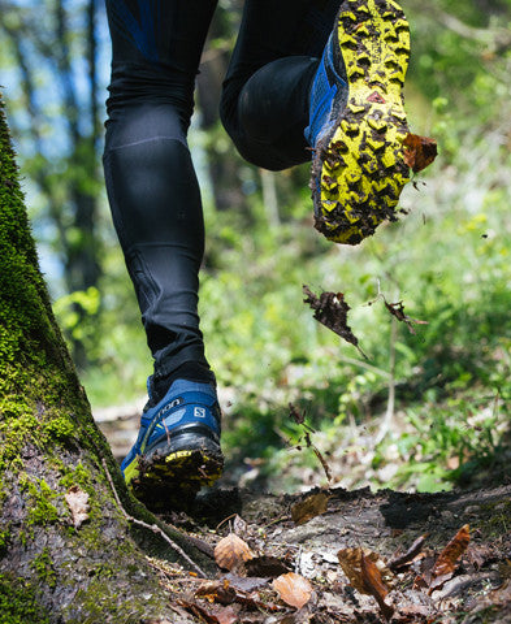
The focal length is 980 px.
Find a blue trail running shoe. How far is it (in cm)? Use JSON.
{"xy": [176, 446], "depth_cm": 100.1}
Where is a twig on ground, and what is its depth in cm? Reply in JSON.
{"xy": [151, 525], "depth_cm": 91.1}
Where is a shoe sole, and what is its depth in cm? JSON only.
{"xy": [174, 477], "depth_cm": 102.2}
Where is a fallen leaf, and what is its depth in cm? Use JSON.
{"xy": [332, 313], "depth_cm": 104.6}
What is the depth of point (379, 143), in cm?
88.7
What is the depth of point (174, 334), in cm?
105.6
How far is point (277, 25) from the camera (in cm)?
112.8
